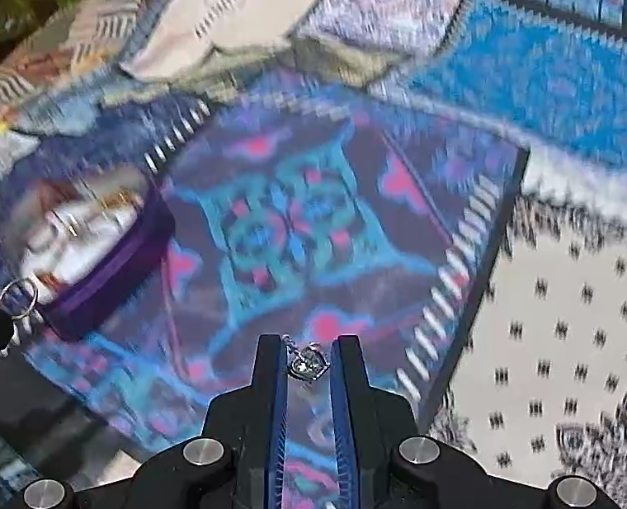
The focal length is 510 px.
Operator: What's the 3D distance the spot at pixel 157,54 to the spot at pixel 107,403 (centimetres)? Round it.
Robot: Looks like 43 centimeters.
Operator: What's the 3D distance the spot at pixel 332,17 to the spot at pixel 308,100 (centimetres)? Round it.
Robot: Looks like 27 centimeters.
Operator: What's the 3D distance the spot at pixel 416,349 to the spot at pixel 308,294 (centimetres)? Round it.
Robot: Looks like 6 centimeters.
